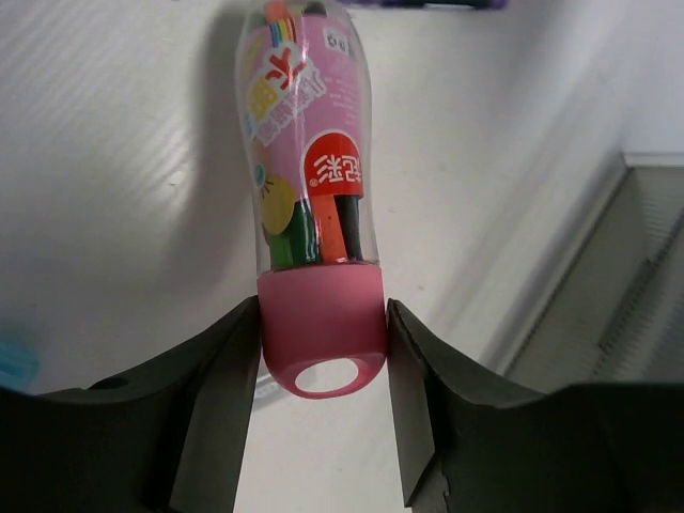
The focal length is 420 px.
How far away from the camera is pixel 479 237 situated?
0.868 feet

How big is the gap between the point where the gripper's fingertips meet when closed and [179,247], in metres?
0.067

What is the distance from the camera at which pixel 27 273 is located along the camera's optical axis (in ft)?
0.469

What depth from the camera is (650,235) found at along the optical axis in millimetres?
292

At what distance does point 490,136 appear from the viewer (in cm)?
25.0

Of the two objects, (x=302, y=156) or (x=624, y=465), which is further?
(x=302, y=156)

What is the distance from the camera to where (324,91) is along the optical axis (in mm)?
135

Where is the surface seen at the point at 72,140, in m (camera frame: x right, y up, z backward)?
(-0.092, 0.042, -0.141)

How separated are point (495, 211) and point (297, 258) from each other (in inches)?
7.08

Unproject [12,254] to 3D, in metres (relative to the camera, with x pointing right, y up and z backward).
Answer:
(-0.112, 0.003, -0.140)

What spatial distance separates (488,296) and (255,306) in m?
0.196

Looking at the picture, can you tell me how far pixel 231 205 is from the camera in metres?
0.176

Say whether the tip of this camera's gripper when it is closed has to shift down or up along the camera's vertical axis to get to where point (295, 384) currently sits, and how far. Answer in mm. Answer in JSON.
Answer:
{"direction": "down", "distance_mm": 22}

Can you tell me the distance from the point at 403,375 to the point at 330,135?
7.8 centimetres

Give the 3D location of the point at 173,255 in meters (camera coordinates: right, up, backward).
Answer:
(-0.068, 0.003, -0.168)

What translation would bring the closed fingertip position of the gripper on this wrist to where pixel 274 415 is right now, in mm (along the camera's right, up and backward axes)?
(-28, -61, -63)

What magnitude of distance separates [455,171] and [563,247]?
0.138 metres

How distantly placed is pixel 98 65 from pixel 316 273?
104 mm

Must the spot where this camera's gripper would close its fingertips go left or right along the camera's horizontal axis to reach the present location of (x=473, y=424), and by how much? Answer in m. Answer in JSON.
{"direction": "right", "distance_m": 0.022}

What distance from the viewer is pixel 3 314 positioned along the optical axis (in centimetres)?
14.2

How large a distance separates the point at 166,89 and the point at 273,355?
4.14 inches

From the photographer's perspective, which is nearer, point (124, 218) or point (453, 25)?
point (124, 218)

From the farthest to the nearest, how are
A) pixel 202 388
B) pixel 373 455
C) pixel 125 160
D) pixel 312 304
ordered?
pixel 373 455
pixel 125 160
pixel 312 304
pixel 202 388

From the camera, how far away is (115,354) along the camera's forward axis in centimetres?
16.5

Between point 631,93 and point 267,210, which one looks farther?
point 631,93

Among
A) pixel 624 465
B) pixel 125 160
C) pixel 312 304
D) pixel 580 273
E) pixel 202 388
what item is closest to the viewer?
pixel 624 465

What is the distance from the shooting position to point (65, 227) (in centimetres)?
14.6
